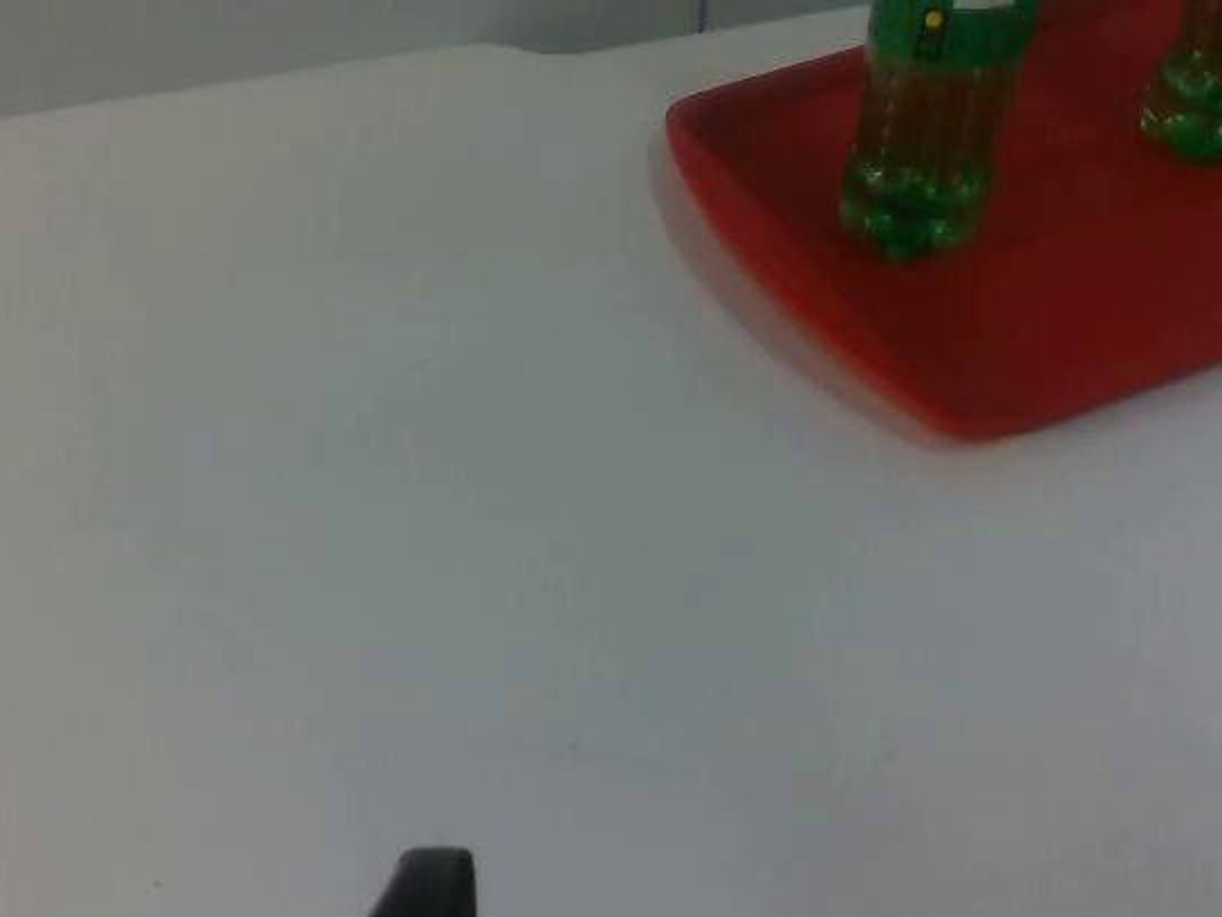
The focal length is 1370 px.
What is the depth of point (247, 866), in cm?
43.1
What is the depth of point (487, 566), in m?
0.509
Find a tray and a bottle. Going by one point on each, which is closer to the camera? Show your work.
Tray: pixel (1079, 301), depth ≈ 59.7 cm
Bottle: pixel (945, 57), depth ≈ 53.9 cm
Compare the depths: 53.9 < 59.7
Answer: bottle
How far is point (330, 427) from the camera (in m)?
0.560
